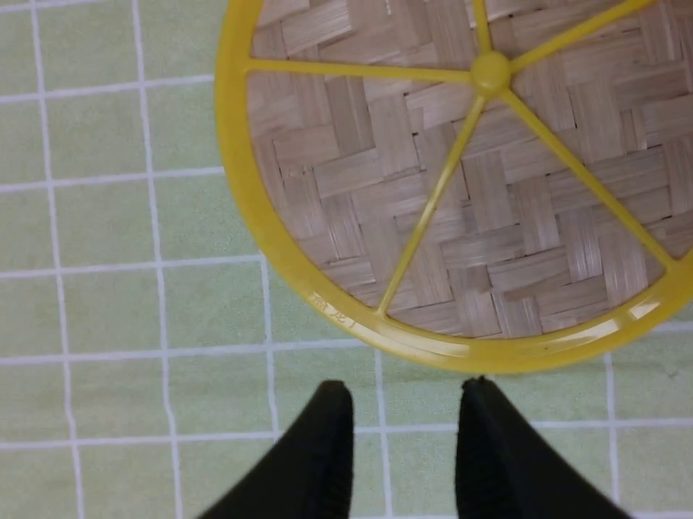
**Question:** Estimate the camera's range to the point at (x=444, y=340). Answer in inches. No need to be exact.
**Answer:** 10 in

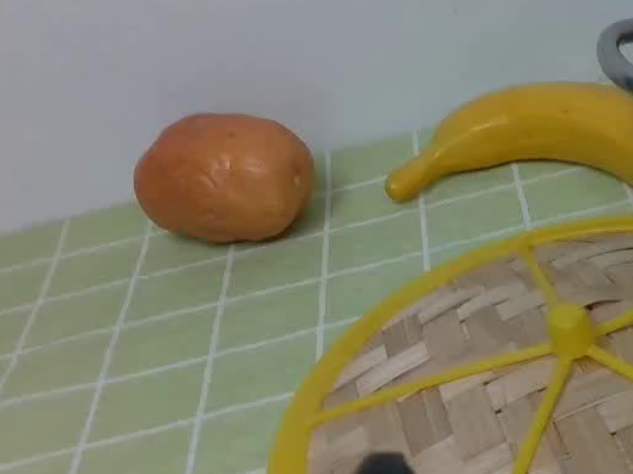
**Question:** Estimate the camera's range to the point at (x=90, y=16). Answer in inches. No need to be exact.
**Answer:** 22 in

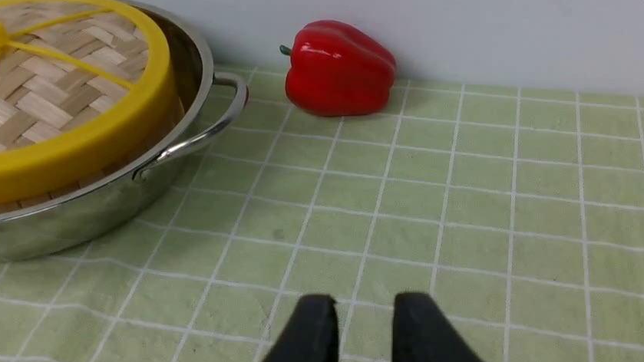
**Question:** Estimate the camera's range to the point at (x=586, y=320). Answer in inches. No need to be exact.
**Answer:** 17 in

